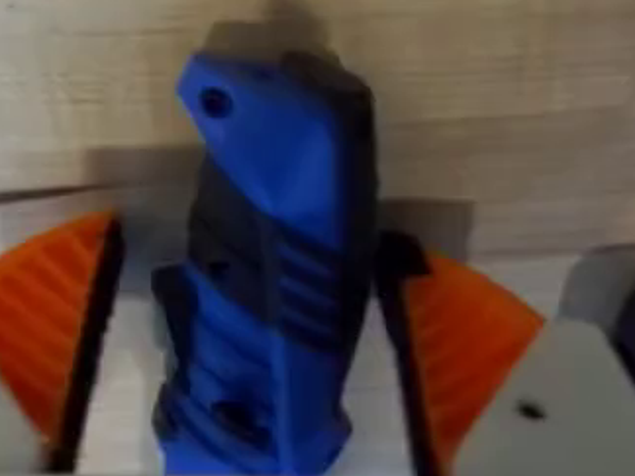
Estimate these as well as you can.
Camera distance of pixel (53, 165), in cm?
The depth is 18.6 cm.

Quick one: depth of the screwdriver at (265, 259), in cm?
Close to 16.7 cm.

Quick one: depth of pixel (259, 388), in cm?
Pixel (259, 388) sits about 18.3 cm away.

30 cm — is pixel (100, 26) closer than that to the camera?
yes

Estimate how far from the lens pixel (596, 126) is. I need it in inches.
7.9 in from the camera.

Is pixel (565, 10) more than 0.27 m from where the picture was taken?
no

